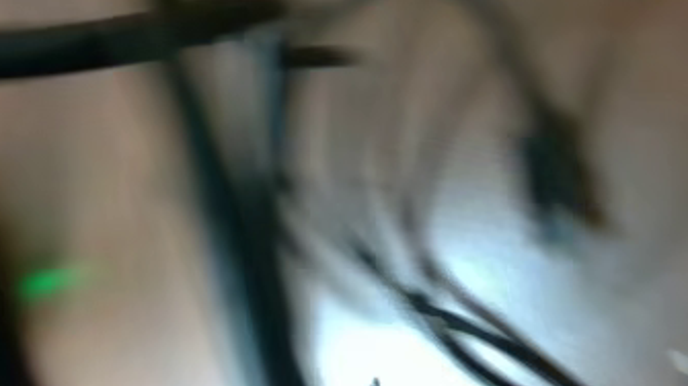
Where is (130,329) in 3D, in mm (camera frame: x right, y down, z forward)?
(-110, 71, 345)

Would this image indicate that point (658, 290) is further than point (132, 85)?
No

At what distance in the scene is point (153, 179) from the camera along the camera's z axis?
1.088 feet

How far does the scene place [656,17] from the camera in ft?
0.632

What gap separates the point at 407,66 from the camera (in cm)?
24.4

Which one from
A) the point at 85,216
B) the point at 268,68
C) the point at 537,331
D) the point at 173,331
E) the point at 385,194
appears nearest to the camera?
the point at 537,331

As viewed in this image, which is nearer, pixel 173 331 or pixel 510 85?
pixel 510 85

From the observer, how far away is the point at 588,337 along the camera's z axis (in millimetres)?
203

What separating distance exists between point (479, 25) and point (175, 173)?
164 mm

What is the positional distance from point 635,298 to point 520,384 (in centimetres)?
4.8

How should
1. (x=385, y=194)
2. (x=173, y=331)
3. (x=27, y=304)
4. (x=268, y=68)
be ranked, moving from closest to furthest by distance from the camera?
(x=385, y=194), (x=268, y=68), (x=173, y=331), (x=27, y=304)

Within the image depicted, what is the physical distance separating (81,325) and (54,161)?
9.4cm

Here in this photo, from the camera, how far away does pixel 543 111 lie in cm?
21.3

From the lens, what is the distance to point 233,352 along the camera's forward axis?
0.299 metres

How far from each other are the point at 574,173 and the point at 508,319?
0.053 meters

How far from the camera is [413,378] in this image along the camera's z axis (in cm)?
24.2

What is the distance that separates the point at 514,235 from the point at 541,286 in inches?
0.74

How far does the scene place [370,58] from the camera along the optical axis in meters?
0.253

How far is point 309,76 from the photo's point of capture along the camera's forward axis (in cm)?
27.2

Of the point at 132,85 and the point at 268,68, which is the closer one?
the point at 268,68

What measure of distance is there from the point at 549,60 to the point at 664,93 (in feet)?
0.121

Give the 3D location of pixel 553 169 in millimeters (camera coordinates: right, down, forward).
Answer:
(67, -7, 210)

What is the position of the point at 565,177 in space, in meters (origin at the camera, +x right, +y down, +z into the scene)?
(0.070, -0.005, 0.208)
